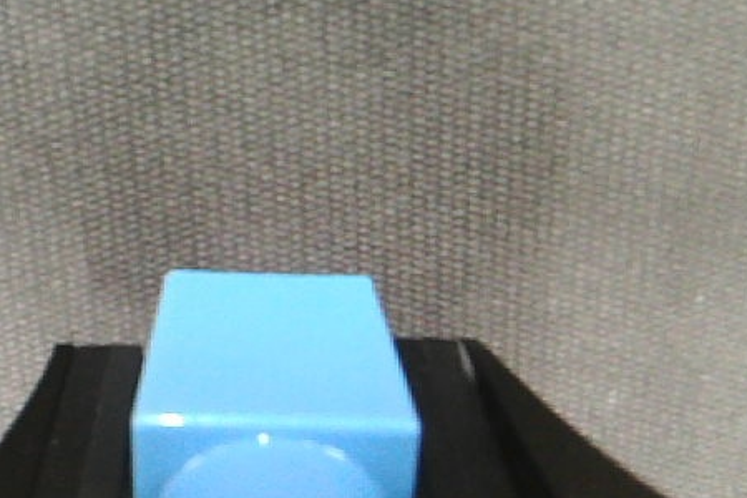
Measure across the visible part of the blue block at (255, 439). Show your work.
True size ≈ 2.7 cm
Opposite edges: (133, 439), (419, 439)
Size in pixels = 419 - 133 = 286 px
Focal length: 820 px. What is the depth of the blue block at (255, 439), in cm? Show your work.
Depth = focal length * true size / size in pixels = 820 * 2.7 / 286 = 7.7 cm
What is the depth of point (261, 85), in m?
0.147
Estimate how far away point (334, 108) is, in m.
0.147
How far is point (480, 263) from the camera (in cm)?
15.3
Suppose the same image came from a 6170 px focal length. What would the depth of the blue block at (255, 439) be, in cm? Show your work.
Depth = focal length * true size / size in pixels = 6170 * 2.7 / 286 = 58.2 cm
